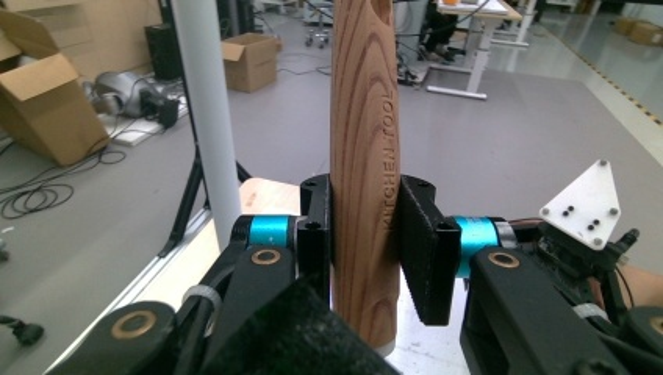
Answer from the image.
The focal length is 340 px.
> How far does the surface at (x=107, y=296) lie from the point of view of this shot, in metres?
1.15 metres
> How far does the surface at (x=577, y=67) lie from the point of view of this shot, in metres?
4.01 metres
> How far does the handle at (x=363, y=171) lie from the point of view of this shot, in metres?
0.08 metres
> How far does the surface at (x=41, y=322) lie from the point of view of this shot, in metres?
1.06 metres
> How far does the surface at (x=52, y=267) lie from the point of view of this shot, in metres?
1.23 metres
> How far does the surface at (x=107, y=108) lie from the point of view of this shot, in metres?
2.00 metres
